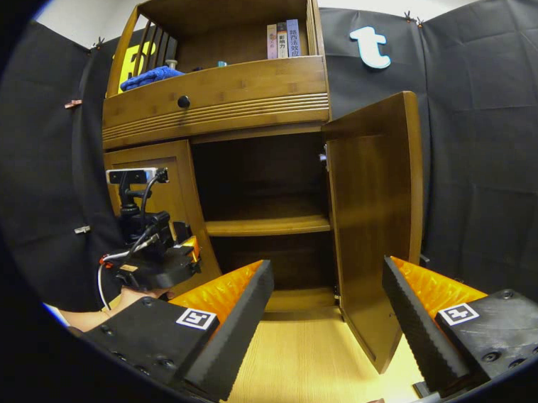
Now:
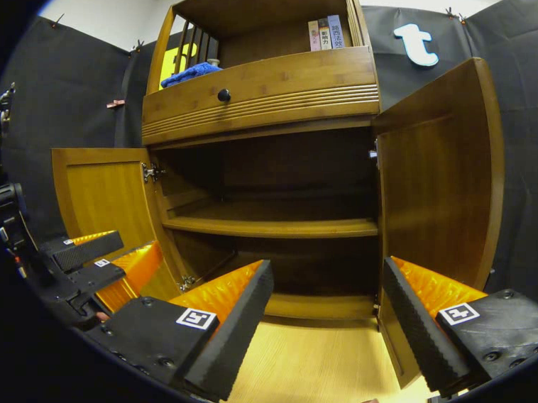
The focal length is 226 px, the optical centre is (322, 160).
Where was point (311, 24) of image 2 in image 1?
[270, 27]
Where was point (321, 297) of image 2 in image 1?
[284, 291]
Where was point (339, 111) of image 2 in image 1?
[292, 118]
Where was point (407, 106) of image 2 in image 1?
[350, 120]
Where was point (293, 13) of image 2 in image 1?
[253, 15]
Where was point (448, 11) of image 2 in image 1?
[406, 15]
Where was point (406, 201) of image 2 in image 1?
[351, 202]
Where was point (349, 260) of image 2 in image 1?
[306, 255]
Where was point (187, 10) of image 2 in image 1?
[150, 10]
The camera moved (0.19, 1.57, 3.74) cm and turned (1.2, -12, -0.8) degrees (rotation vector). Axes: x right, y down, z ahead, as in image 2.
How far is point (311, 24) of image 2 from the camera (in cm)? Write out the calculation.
In image 1: (270, 27)
Lens distortion: too large to triangulate
Depth by eye ~ 63.0 cm
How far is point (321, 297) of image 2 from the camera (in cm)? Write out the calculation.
In image 1: (284, 291)
Lens distortion: too large to triangulate
Depth by eye ~ 55.7 cm
